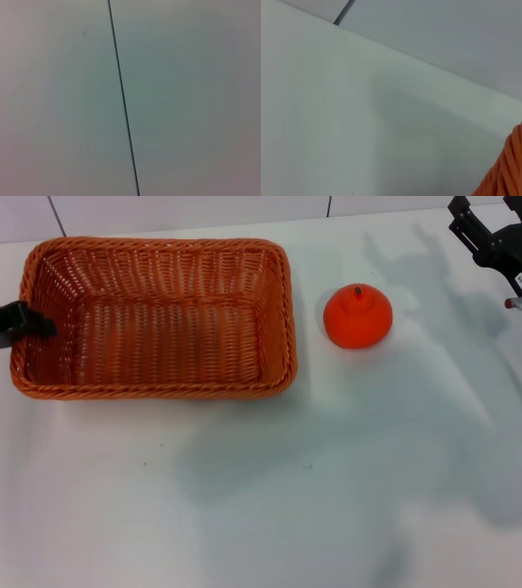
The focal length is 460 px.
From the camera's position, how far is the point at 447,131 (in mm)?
362

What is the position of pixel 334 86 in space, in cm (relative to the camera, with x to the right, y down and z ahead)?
(-4.0, -0.8, 32.2)

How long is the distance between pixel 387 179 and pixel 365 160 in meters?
0.020

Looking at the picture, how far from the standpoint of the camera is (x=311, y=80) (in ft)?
1.029

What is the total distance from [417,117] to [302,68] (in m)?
0.095

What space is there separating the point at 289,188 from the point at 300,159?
0.022 m

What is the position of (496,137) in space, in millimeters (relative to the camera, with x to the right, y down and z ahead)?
(90, 34, 393)

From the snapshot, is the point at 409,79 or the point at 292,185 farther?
the point at 409,79

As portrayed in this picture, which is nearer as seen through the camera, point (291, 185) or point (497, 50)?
point (291, 185)

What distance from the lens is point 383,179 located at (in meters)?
0.299

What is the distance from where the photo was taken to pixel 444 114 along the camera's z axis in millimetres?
371

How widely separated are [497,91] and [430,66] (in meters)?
0.076

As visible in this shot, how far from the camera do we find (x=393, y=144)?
0.322 m

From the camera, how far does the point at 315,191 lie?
267mm

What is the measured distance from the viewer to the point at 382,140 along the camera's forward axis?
0.319 metres

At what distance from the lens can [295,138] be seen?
0.281m

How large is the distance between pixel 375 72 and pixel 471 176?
107mm

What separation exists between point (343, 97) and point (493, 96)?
6.35 inches

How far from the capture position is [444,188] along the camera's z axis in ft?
1.065

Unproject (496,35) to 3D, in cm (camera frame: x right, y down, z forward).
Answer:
(8.2, -4.9, 36.9)
